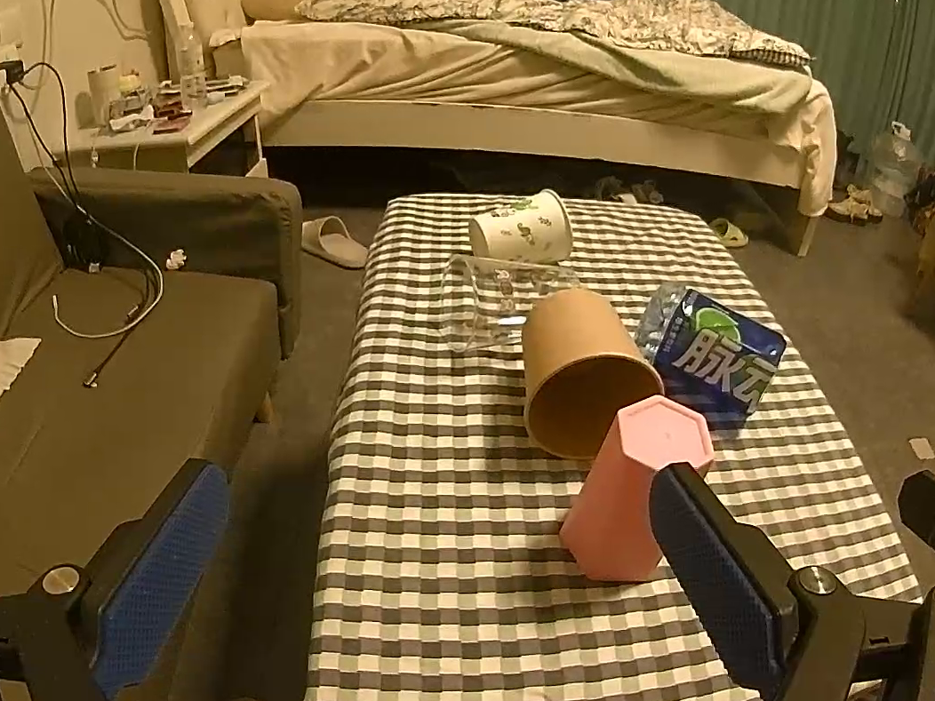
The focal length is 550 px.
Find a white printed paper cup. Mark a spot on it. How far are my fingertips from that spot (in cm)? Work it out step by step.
Where the fingertips would meet: pixel (436, 457), depth ≈ 13.1 cm
White printed paper cup: pixel (529, 229), depth ≈ 48.4 cm
Ahead = object depth - fingertip depth = 48.4 - 13.1 = 35.3 cm
Right of the fingertips ≈ 8.3 cm
Down from the fingertips ≈ -11.1 cm
Total distance = √(ahead² + right² + down²) = √(35.3² + 8.3² + (-11.1)²) = 37.9 cm
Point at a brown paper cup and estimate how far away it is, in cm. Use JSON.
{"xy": [573, 389], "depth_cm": 37.3}
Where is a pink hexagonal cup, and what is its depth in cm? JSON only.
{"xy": [652, 434], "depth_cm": 24.0}
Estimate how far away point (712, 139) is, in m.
1.428
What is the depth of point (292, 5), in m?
1.504
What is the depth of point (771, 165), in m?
1.447
